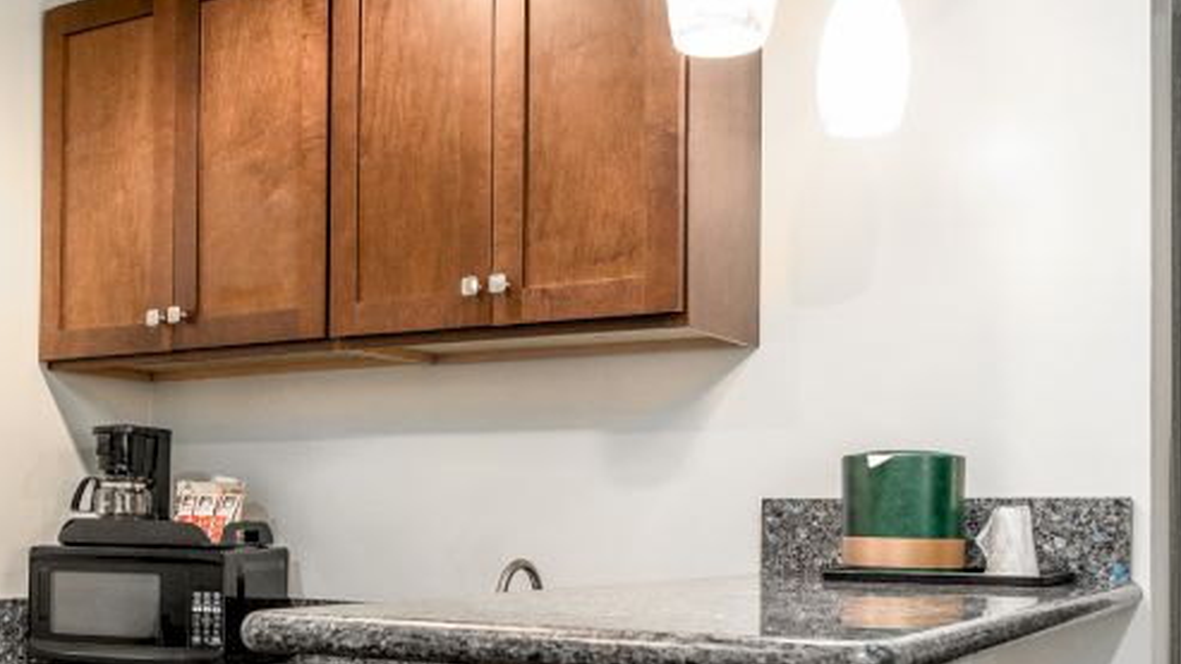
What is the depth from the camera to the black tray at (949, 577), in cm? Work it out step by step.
Edges: (819, 575), (1077, 580)
Actual span across the view ≈ 39.7 cm
Apparent span = √((1077 − 819)² + (580 − 575)²) = 258 px
Focal length ≈ 1380 px
Distance = focal length × actual span / apparent span = 1380 × 39.7 / 258 = 212.3 cm
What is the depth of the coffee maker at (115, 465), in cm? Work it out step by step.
Edges: (71, 496), (171, 495)
Actual span across the view ≈ 21.8 cm
Apparent span = √((171 − 71)² + (496 − 495)²) = 100 px
Distance = focal length × actual span / apparent span = 1380 × 21.8 / 100 = 300.8 cm
